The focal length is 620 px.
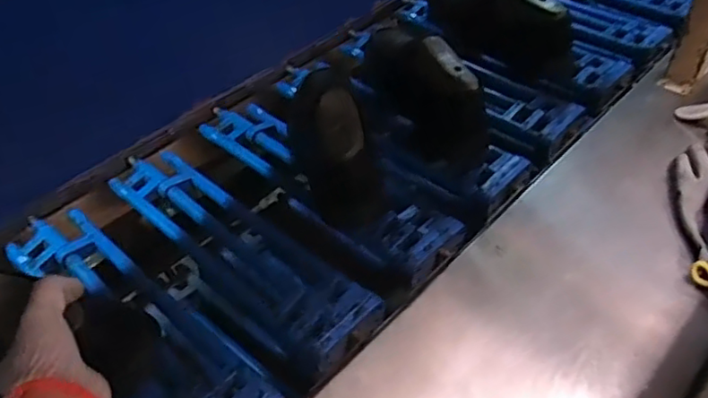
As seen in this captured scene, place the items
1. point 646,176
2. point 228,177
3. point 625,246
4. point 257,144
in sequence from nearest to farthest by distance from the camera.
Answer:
1. point 625,246
2. point 646,176
3. point 257,144
4. point 228,177

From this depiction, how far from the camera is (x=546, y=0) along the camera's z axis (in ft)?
2.85

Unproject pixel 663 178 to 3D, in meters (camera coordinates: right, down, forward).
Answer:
(0.353, -0.022, 0.716)

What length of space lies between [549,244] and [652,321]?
0.12 meters

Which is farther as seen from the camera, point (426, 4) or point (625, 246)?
point (426, 4)

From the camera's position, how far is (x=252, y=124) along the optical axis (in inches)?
33.59

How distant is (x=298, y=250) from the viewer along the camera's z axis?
29.13 inches

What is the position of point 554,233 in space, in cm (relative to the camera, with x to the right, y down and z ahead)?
(21.0, 3.7, 65.6)

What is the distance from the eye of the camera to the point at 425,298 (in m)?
0.59

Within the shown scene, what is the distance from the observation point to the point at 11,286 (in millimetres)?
519

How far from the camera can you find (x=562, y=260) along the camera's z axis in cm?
63.4

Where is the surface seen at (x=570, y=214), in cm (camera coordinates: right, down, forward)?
(23.4, 1.7, 67.5)

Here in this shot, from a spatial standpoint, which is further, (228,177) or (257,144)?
(228,177)

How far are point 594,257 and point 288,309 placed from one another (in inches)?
12.56

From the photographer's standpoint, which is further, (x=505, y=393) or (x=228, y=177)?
(x=228, y=177)

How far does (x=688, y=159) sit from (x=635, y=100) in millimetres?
120

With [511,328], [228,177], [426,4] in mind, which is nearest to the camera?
[511,328]

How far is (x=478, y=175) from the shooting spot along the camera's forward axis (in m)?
0.77

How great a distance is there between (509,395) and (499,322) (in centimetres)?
7.6

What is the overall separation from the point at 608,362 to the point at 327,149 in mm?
357

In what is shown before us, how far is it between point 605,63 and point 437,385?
0.63 metres

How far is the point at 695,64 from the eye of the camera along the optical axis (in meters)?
0.82

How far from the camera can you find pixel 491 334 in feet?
1.89
